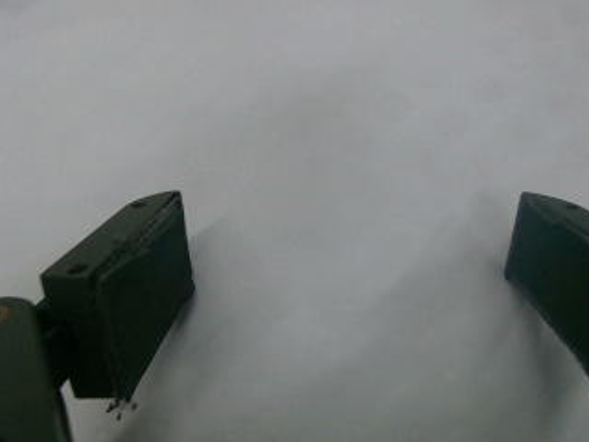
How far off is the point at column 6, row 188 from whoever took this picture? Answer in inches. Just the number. 4.6
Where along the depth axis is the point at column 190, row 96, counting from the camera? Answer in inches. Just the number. 5.0
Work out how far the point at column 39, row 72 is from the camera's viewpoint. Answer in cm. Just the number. 13.3
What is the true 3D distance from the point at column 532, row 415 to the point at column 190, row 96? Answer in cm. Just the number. 12.6
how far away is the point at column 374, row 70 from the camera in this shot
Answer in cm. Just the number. 12.8
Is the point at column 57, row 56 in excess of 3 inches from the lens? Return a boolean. true
